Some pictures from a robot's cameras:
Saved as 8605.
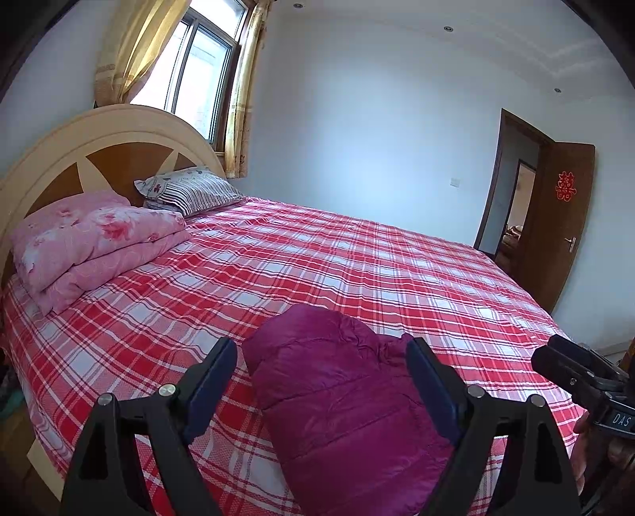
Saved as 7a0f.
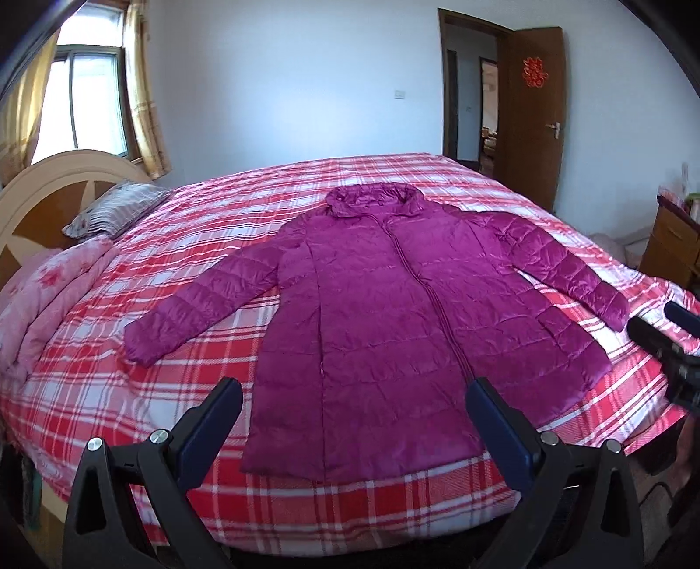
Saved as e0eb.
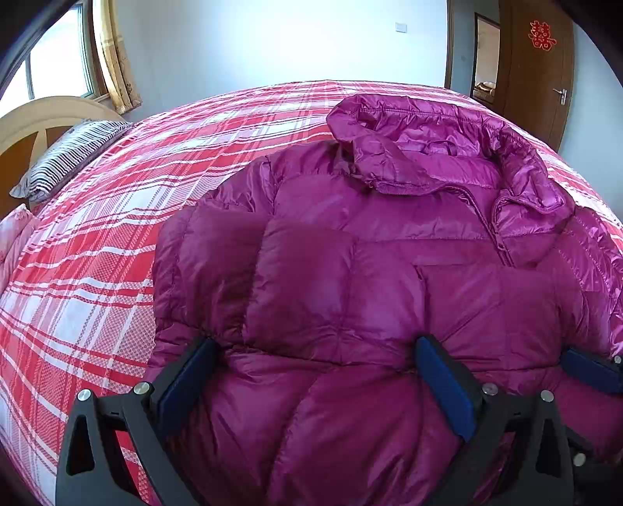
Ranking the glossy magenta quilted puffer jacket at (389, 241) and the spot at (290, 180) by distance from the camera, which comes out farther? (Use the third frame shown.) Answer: The spot at (290, 180).
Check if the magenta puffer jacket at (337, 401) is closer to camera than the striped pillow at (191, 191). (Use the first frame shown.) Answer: Yes.
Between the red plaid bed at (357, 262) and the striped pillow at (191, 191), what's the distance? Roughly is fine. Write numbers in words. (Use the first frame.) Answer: Seven hundred seventy-seven millimetres.
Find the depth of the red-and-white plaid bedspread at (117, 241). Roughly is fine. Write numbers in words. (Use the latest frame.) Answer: One hundred seventy-seven millimetres.
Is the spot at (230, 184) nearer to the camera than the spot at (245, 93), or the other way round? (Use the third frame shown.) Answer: The spot at (230, 184).
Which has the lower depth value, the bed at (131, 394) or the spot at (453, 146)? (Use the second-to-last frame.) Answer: The bed at (131, 394).
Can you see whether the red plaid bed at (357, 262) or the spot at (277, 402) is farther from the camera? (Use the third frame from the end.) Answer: The red plaid bed at (357, 262).
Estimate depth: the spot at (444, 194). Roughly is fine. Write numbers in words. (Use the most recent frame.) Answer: One hundred forty-two millimetres.
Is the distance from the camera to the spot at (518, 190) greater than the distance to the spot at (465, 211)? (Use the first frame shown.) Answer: Yes.
